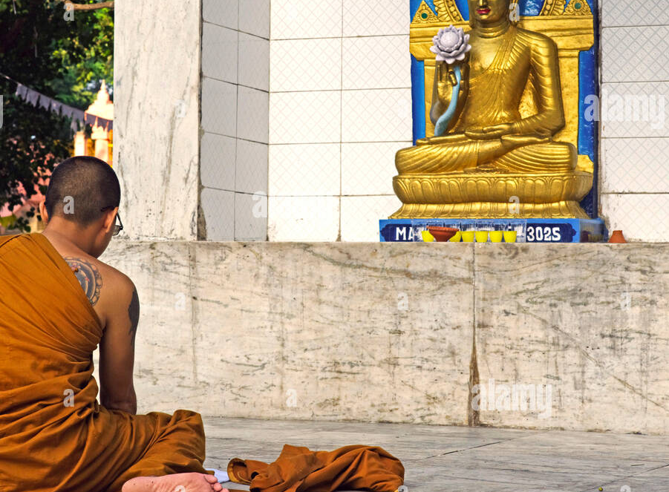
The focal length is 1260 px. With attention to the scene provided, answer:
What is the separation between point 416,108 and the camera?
1056cm

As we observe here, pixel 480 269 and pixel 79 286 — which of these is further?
pixel 480 269

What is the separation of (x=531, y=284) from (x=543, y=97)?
306 centimetres

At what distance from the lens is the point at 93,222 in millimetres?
4578

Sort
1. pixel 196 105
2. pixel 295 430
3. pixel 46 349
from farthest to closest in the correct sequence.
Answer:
pixel 196 105, pixel 295 430, pixel 46 349

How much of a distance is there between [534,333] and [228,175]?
3.26m

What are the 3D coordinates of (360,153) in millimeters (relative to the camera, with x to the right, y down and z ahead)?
(219, -777, 10682)

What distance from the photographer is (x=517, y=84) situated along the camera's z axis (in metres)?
10.4

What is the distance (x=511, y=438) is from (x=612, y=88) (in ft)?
13.1

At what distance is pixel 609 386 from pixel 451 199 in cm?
297

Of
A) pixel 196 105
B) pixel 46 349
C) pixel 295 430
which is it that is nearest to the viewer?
pixel 46 349

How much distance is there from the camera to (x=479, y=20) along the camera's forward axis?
34.3 feet

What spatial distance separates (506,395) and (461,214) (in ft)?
8.86

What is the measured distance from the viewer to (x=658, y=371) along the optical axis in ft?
24.5

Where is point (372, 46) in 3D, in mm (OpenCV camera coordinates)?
(320, -1688, 10697)

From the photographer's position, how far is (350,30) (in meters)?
10.7

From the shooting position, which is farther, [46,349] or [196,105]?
[196,105]

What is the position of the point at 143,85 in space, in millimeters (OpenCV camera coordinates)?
(-1406, -1182, 9274)

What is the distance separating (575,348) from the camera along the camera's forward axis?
7.59 m

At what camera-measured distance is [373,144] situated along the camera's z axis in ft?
35.0

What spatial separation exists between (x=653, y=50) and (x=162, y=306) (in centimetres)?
446

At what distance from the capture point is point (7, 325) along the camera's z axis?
169 inches

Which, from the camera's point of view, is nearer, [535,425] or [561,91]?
[535,425]
